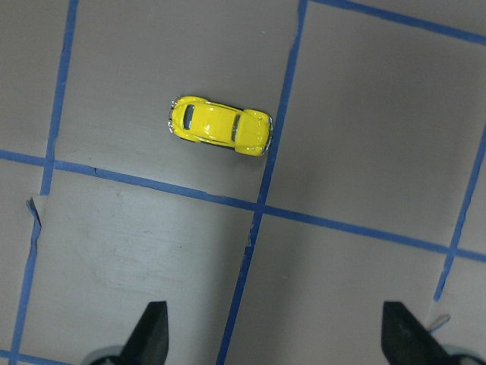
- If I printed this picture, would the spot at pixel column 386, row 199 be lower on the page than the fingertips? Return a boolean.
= false
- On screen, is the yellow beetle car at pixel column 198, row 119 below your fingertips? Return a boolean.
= false
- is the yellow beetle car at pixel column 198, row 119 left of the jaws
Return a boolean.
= true
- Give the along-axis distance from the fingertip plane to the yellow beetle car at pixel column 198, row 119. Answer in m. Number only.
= 0.212
